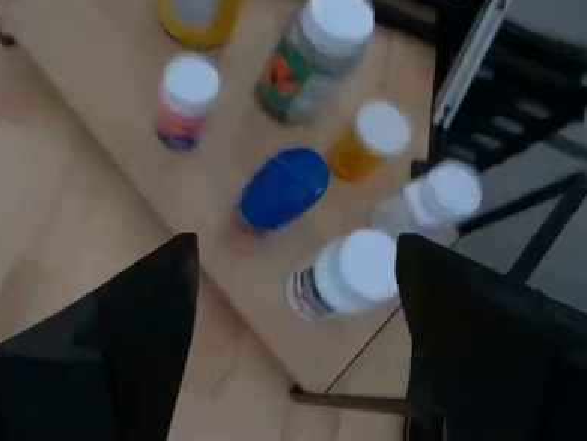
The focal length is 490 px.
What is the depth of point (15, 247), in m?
0.375
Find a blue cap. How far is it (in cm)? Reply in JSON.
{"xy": [286, 187], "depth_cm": 29.6}
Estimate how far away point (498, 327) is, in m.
0.070
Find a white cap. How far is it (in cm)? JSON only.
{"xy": [188, 85], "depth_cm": 32.8}
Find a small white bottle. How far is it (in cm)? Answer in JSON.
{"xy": [339, 288], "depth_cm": 30.6}
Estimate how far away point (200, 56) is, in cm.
43.6
